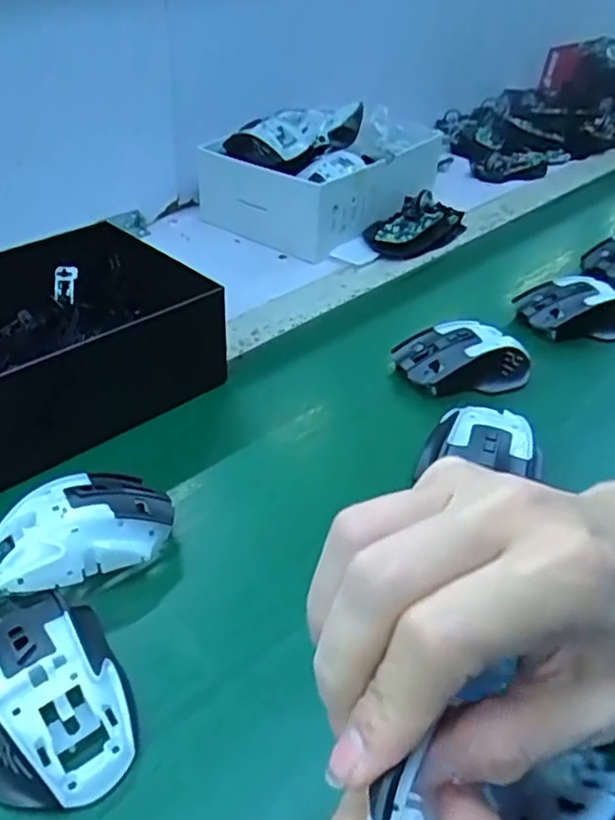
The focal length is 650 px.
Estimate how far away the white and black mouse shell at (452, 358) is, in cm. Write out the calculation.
Edges: (392, 361), (529, 354)
True size: about 11.3 cm
Size in the image = sqrt((529 - 392)^2 + (361 - 354)^2) = 137 px
Distance = focal length * true size / size in the image = 650 * 11.3 / 137 = 53.6 cm
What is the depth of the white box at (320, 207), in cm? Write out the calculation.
Edges: (198, 193), (433, 185)
True size: about 28.3 cm
Size in the image = sqrt((433 - 198)^2 + (193 - 185)^2) = 235 px
Distance = focal length * true size / size in the image = 650 * 28.3 / 235 = 78.3 cm
